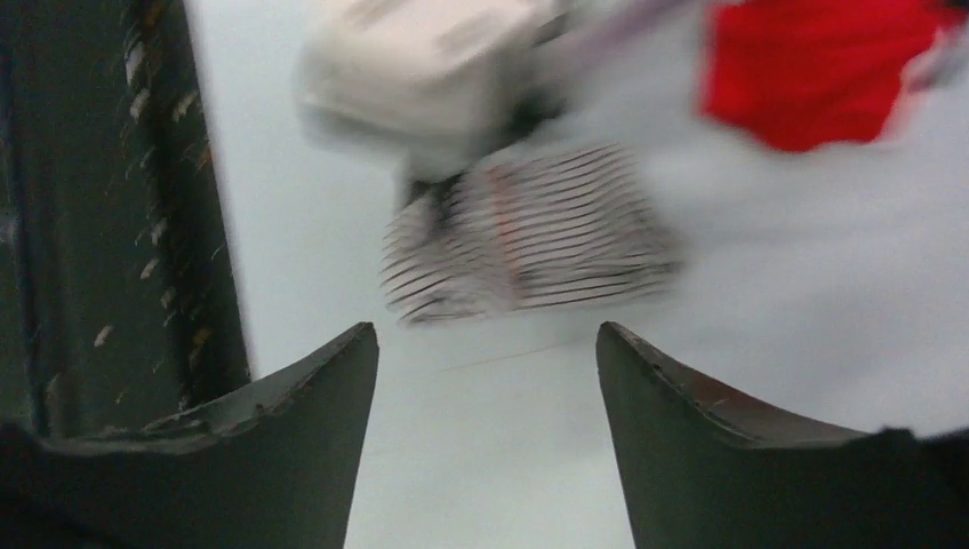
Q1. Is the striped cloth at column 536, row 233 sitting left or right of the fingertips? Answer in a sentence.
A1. Relative to the gripper, the striped cloth is on the right.

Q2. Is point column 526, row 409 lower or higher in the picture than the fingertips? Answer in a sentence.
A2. Point column 526, row 409 is lower in the picture.

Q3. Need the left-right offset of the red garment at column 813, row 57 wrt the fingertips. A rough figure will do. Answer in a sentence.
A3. To line the gripper up with the red garment, it needs to move 23 centimetres to the right.

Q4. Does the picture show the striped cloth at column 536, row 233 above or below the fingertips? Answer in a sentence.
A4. The striped cloth at column 536, row 233 appears above the fingertips in the picture.

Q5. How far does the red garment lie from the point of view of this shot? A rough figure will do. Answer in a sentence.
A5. From the viewpoint of this photo, the red garment is 35 centimetres away.

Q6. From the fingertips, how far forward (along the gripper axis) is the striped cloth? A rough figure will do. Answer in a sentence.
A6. The along-axis distance from the fingertips to the striped cloth works out to 13 centimetres.

